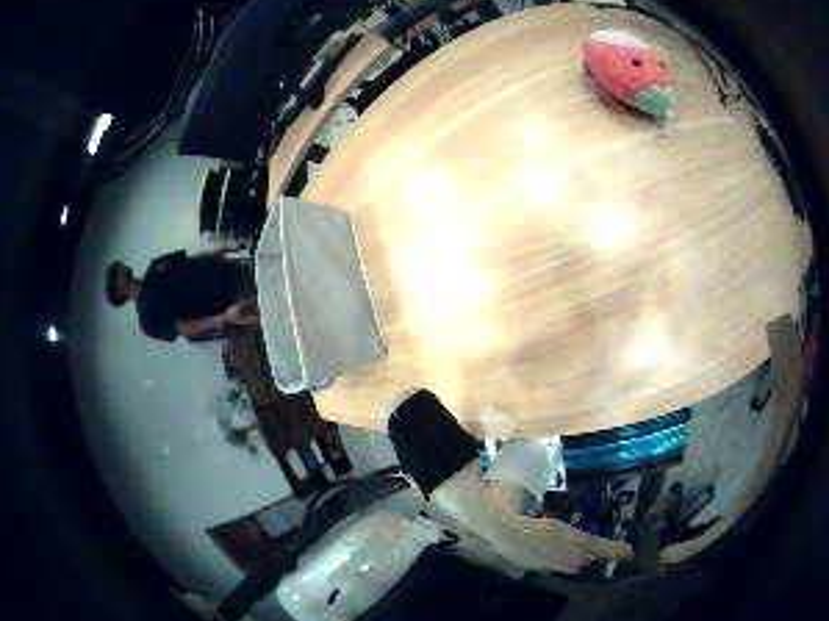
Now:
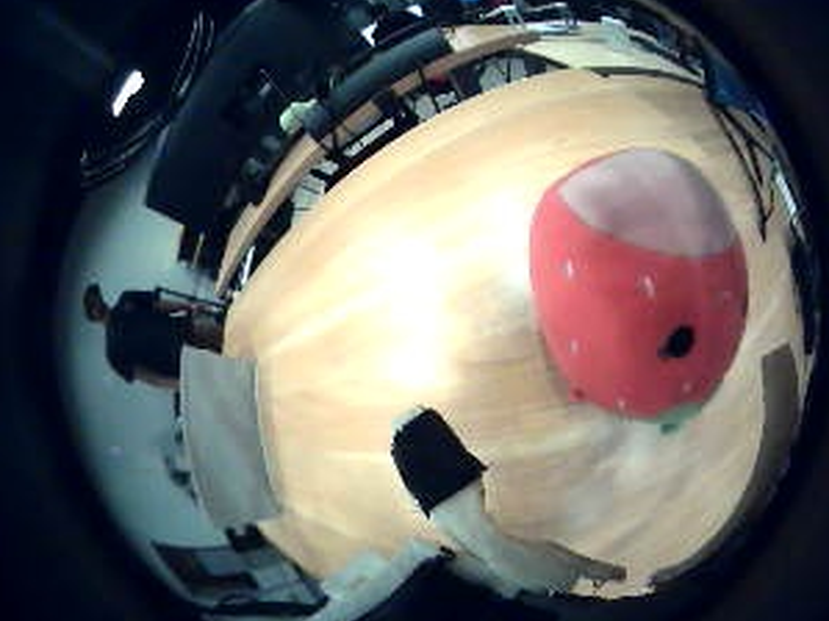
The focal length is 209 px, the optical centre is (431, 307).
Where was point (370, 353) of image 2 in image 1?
[497, 127]
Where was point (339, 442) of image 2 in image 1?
[479, 195]
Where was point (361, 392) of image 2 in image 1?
[496, 150]
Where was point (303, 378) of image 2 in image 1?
[427, 176]
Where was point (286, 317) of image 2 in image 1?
[391, 153]
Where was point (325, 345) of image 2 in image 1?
[450, 142]
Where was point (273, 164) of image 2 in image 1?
[317, 83]
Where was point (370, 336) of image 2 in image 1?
[494, 120]
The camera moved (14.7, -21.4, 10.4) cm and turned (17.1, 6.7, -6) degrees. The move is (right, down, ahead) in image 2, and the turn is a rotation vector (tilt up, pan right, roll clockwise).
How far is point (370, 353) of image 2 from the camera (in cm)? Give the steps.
Same point in image 1: (497, 127)
Lens distortion: too large to triangulate
Estimated depth ≈ 20.3 cm
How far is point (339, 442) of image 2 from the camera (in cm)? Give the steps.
Same point in image 1: (479, 195)
Lens distortion: too large to triangulate
Estimated depth ≈ 19.7 cm
